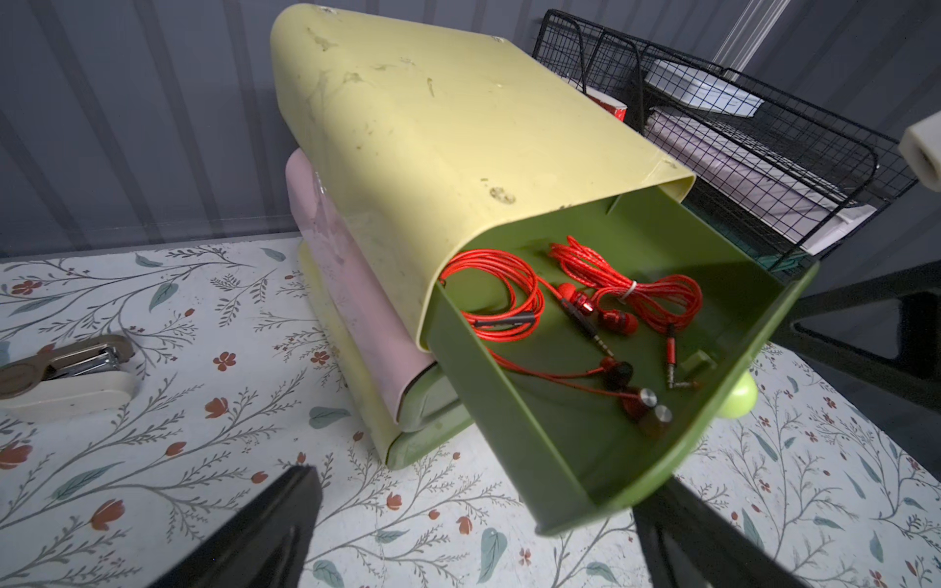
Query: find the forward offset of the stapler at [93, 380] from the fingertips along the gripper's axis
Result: 114 mm
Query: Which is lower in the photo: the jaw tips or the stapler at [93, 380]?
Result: the jaw tips
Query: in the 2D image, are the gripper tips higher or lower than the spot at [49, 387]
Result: lower
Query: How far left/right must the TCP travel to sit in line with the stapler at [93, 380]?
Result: left 259 mm
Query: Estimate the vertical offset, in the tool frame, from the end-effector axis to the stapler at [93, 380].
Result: down 64 mm
